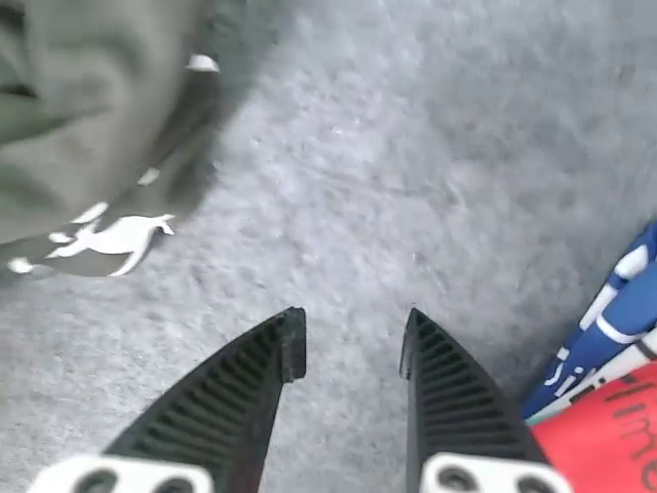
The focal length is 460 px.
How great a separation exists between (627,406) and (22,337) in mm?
254

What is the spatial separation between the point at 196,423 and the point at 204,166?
0.388 ft

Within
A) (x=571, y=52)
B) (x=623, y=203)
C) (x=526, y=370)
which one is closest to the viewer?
(x=571, y=52)

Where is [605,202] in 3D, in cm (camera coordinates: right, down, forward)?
(10.7, -1.8, 18.7)

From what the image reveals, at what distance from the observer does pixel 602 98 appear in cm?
17.1

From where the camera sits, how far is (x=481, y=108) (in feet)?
0.567

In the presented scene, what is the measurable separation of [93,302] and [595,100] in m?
0.222

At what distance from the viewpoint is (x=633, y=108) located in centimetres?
17.3

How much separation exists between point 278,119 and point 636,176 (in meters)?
0.142

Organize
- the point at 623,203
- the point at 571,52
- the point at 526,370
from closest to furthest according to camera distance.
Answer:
the point at 571,52, the point at 623,203, the point at 526,370

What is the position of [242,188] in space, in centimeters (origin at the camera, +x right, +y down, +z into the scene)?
(-3.9, -2.4, 18.6)

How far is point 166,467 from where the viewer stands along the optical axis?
2.87 inches

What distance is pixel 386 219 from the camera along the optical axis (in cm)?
19.1

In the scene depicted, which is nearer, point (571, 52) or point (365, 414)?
point (571, 52)

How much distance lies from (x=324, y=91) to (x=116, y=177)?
0.261 ft

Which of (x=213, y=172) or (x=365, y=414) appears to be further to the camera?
(x=365, y=414)

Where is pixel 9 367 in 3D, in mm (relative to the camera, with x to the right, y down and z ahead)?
(-158, 58, 223)

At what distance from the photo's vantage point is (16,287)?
0.670 feet

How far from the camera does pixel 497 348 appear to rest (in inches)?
8.51

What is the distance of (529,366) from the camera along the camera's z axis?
22.0 centimetres

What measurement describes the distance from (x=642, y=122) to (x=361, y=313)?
0.134 meters

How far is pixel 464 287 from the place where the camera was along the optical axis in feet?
0.668
